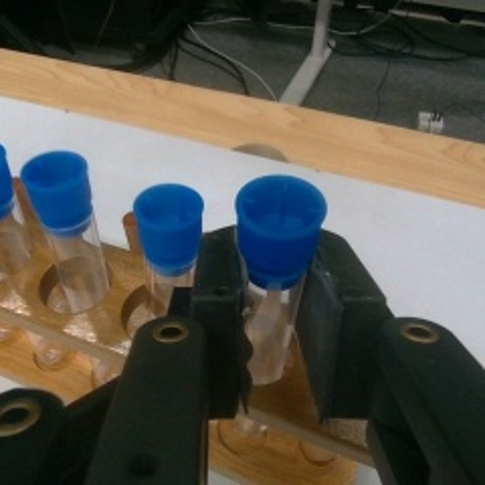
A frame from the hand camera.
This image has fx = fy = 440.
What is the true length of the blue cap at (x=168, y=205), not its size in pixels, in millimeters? 19 millimeters, roughly.
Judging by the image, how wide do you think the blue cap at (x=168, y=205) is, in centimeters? 1.2 centimeters or so.
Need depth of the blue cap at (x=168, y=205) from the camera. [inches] Its depth is about 3.5 inches.
